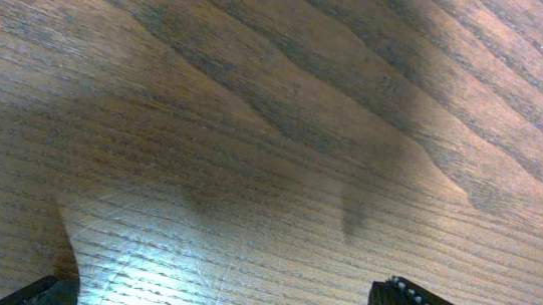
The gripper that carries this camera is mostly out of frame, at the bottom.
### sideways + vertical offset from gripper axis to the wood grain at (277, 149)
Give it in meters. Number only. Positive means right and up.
(0.017, 0.036)

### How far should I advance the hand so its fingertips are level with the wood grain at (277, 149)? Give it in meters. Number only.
0.025

